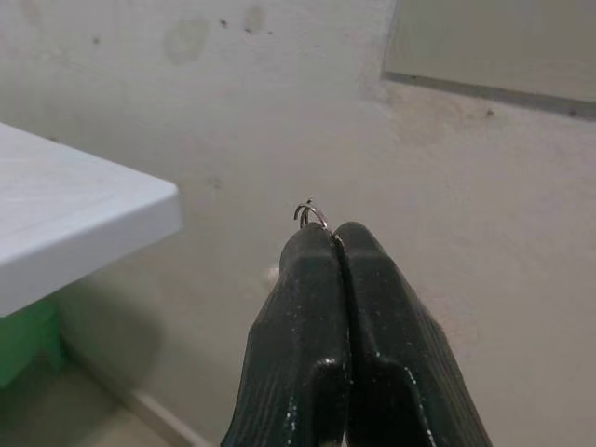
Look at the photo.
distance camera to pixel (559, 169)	9.6 inches
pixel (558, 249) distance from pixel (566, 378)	4.2 inches
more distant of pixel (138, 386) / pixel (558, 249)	Pixel (138, 386)
